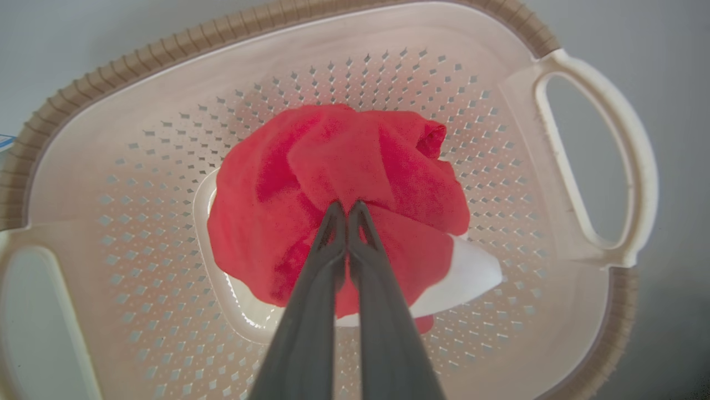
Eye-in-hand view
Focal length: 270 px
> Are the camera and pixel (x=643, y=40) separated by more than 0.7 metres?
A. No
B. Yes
A
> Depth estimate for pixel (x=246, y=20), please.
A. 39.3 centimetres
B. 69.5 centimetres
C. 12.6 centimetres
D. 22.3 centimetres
C
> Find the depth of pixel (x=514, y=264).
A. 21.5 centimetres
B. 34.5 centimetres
A
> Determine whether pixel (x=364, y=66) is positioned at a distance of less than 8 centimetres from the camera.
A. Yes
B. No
B
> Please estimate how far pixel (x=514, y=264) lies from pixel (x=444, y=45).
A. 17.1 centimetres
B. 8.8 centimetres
A
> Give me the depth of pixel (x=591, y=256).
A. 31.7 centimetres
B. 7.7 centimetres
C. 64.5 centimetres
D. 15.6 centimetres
D
